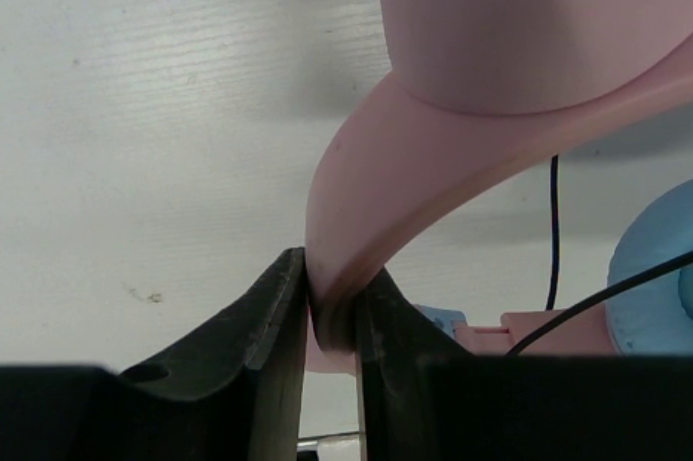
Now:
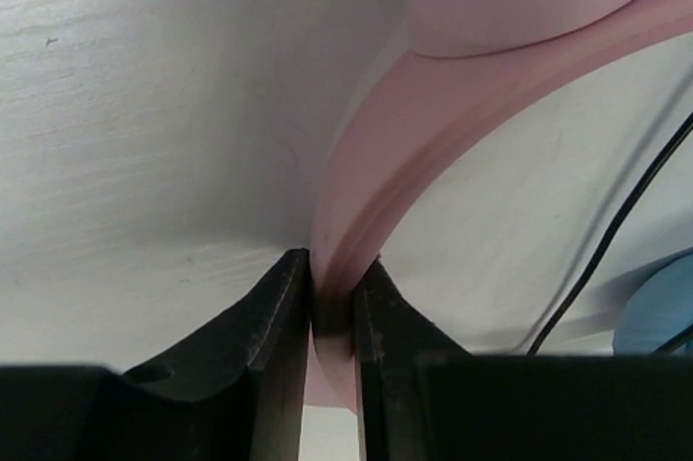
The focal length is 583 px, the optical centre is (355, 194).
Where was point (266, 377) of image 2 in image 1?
on the gripper
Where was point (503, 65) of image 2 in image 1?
moved
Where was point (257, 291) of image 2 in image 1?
on the gripper
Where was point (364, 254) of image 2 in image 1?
moved
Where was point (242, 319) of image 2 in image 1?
on the gripper
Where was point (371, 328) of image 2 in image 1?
on the gripper
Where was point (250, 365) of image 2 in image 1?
on the gripper
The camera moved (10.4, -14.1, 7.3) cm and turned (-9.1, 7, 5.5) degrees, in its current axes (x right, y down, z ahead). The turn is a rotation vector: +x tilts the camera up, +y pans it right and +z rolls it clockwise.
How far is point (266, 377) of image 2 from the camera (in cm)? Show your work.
Match in image 1: it moves with the camera, so can't triangulate
Estimated depth ≈ 7.8 cm
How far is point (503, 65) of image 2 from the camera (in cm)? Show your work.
Match in image 1: it moved, so can't triangulate
Estimated depth ≈ 9.3 cm
